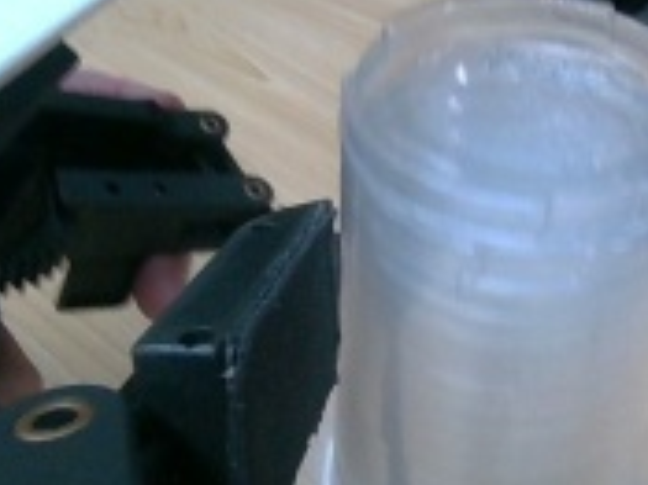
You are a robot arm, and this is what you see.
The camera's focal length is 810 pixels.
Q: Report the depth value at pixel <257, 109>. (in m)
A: I'd estimate 0.423 m.
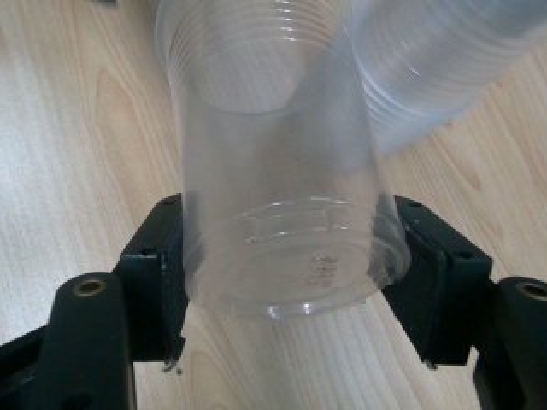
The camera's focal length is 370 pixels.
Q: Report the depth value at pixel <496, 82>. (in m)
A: I'd estimate 0.303 m.
